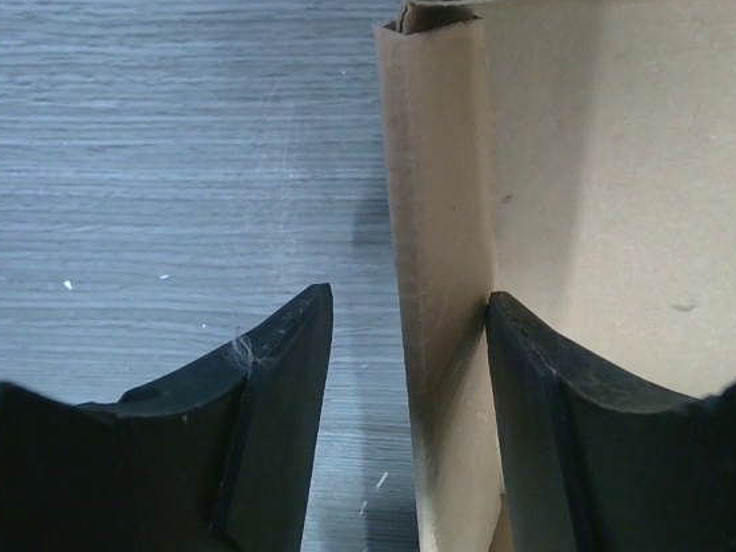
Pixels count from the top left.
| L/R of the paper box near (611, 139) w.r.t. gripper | right |
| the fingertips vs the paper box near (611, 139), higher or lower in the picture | lower |
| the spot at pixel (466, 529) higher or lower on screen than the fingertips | lower |
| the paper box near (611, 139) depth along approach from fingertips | 3 centimetres |
